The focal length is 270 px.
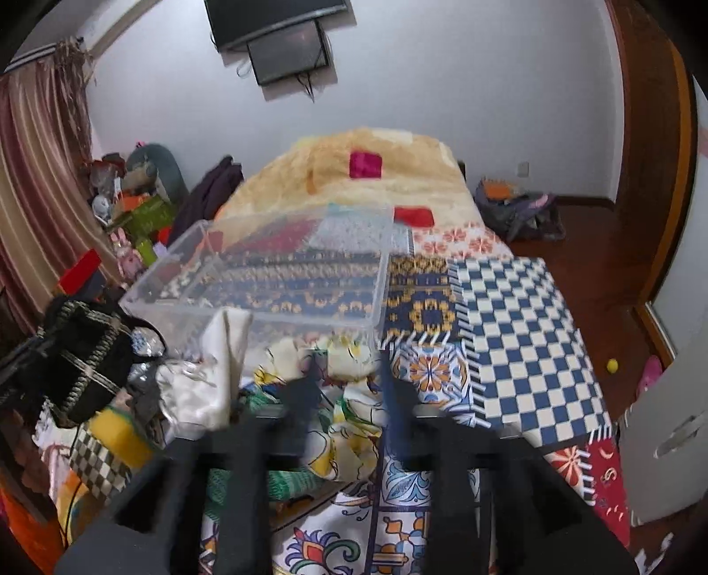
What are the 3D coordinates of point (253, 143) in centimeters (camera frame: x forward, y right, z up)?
(139.2, -55.0, 89.5)

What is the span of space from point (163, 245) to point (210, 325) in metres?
1.215

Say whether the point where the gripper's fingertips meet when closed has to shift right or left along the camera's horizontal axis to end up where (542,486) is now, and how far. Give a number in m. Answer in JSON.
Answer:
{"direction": "right", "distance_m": 0.049}

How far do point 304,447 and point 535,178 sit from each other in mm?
1919

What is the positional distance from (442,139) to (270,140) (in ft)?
3.241

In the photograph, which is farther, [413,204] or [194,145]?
[194,145]

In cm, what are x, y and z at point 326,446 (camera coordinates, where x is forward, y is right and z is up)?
(12.5, -1.0, -7.8)

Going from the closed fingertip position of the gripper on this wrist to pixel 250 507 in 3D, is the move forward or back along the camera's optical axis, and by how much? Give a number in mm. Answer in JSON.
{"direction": "back", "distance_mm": 87}

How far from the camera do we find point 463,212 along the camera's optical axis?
1.767 ft

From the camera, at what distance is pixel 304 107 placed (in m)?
1.239

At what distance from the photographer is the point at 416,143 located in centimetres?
67.9

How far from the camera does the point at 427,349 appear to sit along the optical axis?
21.7 cm

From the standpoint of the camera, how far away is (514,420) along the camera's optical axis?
155 millimetres

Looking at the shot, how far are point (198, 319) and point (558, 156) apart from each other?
6.497 ft

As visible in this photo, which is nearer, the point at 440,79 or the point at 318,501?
the point at 318,501

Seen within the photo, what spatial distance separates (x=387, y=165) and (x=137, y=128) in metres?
1.888

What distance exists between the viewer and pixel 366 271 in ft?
1.005

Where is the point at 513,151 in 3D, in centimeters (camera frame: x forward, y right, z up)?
(124.7, 100.0, 84.6)

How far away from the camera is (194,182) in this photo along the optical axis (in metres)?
1.568

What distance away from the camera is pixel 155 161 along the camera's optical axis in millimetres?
1318

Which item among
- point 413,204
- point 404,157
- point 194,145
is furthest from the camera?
point 194,145

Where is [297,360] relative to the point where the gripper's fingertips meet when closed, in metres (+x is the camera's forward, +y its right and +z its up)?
(0.004, -0.025, 0.003)

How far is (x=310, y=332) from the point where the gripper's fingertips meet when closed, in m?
0.047

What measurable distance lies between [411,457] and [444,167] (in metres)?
0.749

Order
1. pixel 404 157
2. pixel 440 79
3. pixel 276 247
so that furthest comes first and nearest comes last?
pixel 440 79 > pixel 404 157 > pixel 276 247

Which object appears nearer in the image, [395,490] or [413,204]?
[395,490]

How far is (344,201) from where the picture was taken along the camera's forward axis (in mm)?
570
